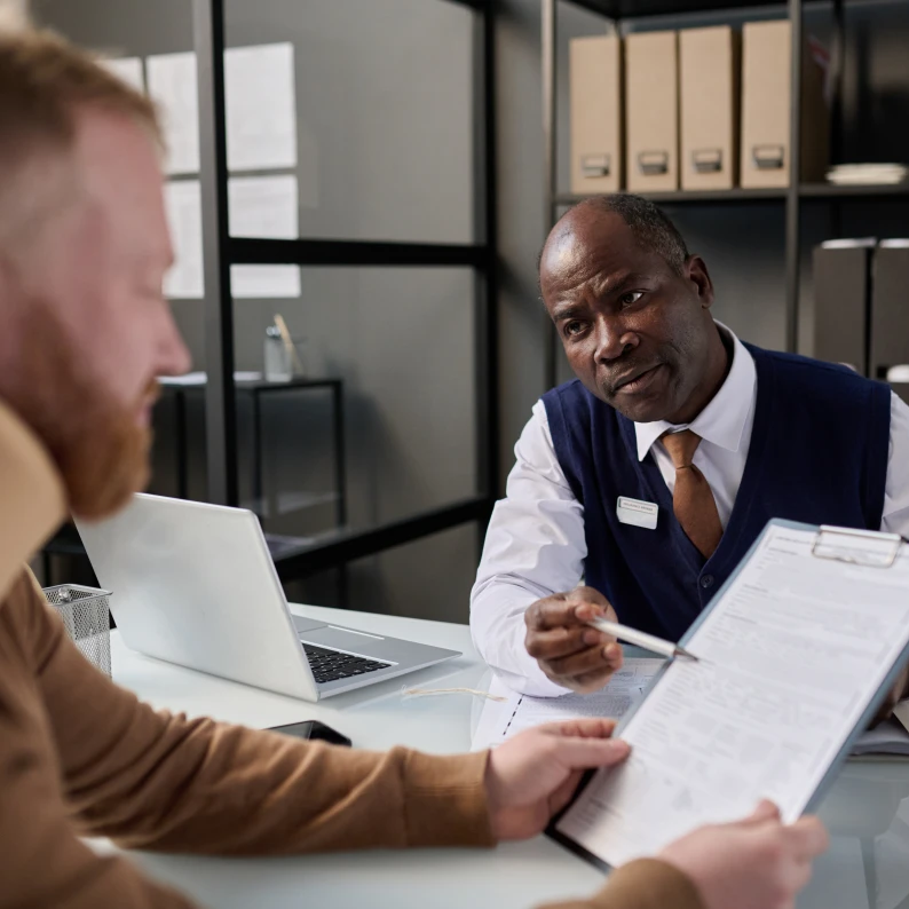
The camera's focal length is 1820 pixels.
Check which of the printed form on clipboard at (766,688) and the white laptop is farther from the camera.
white laptop
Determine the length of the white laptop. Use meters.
0.36
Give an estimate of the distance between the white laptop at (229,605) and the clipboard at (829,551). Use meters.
0.61
